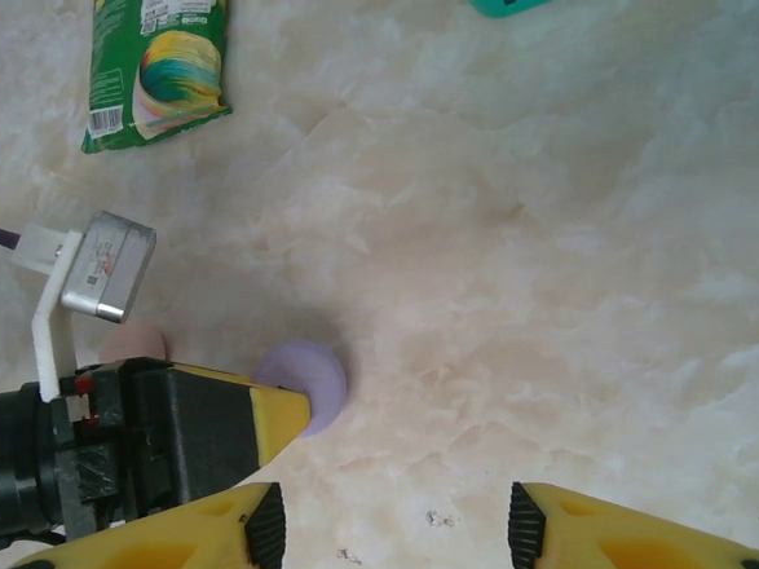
| depth at the green packet near (155, 66) (inches) | 13.3 |
| end effector centering move for the green packet near (155, 66) (inches; use signs: + is right and up) | -6.3, 3.0 |
